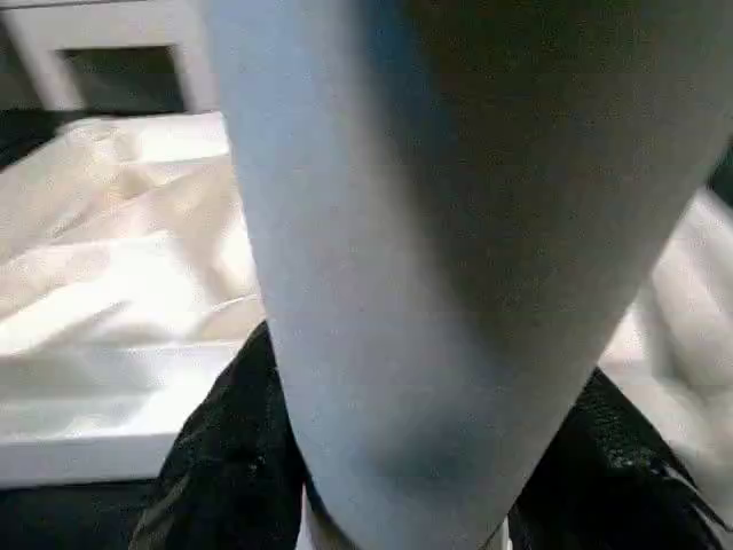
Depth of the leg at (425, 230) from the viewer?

About 44 mm.

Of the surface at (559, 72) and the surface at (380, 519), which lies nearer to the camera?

The surface at (559, 72).

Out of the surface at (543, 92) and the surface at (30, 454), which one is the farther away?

I'd go with the surface at (30, 454).

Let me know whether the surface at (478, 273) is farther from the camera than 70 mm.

nope

